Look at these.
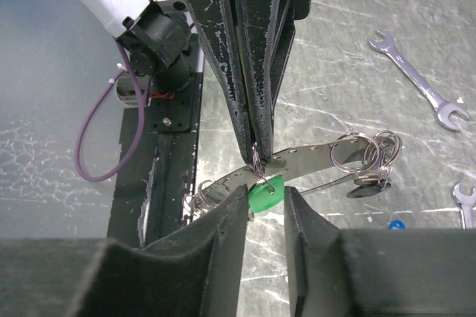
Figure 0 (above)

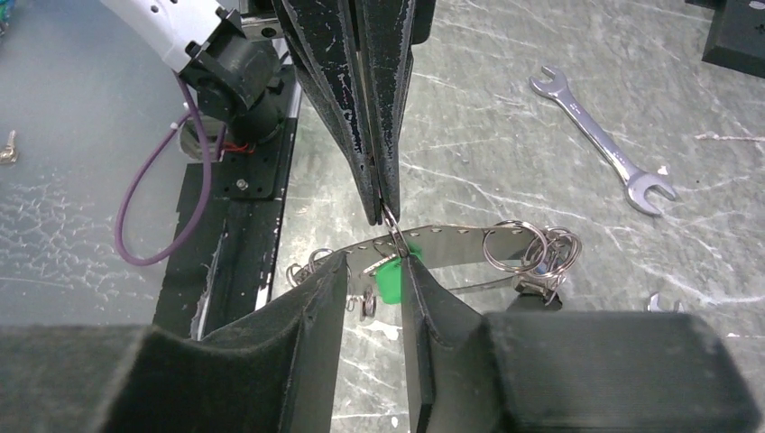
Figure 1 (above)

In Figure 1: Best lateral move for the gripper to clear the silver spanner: left.
